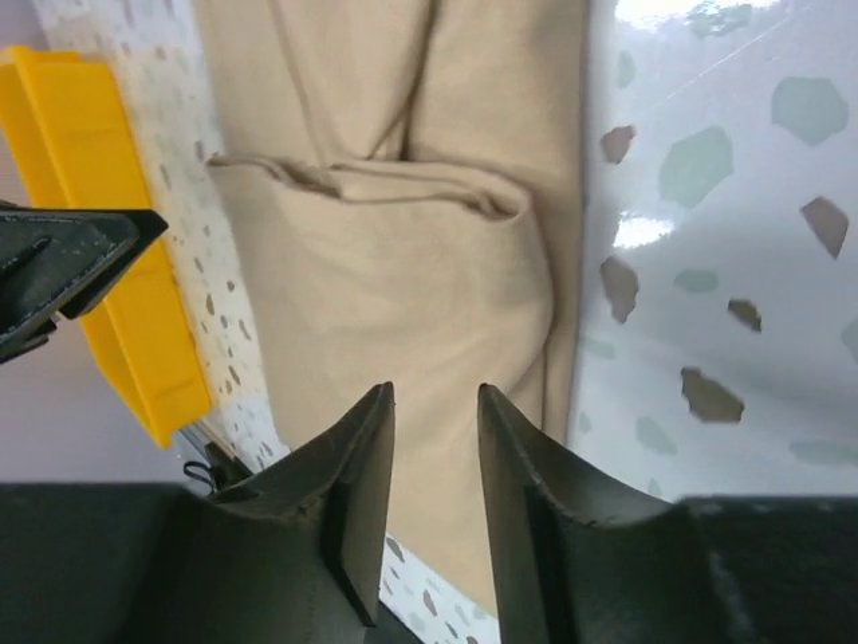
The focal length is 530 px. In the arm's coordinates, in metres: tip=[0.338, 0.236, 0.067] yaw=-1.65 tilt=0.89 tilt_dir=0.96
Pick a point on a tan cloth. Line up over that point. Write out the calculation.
Tan cloth: at (394, 175)
Going straight down, the gripper lands at: (538, 338)
Gap right in the image ≈ -0.064 m
Gap up in the image ≈ 0.046 m
Image right, in the arm's axes = (cos(yaw), sin(yaw)) = (cos(-1.65), sin(-1.65)) = (-0.079, -0.997)
Image up, in the arm's axes = (-sin(yaw), cos(yaw)) = (0.997, -0.079)
Move = gap right × image right + gap up × image up = -0.064 × (-0.079, -0.997) + 0.046 × (0.997, -0.079) = (0.051, 0.060) m
Target = tip + move = (0.338, 0.236) + (0.051, 0.060) = (0.389, 0.296) m
Length of the move = √(0.051² + 0.060²) = 0.079 m
Lined up to begin with (within 0.02 m)? 0.079 ≥ 0.02, so no
